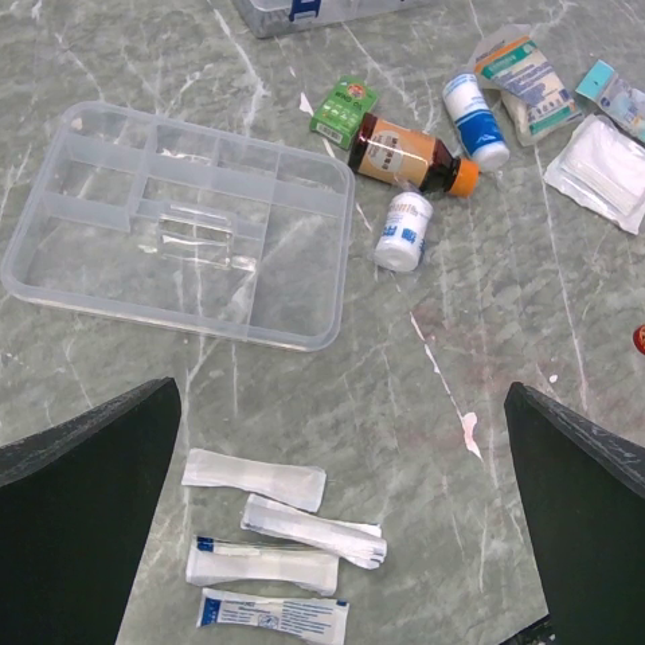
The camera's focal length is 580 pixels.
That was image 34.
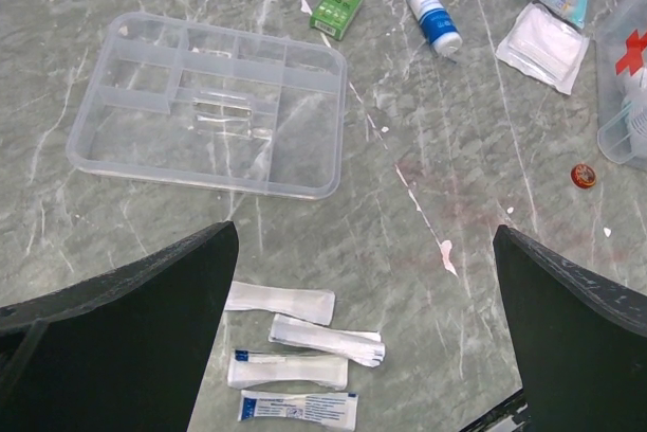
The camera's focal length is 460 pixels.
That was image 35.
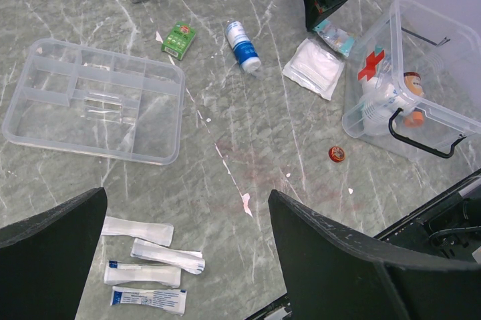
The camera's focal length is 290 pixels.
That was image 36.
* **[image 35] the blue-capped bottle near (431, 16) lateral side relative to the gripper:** Right
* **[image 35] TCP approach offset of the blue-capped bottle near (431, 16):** 14 inches
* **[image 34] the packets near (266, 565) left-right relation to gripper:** Left
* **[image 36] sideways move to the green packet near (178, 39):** Left 1 inch
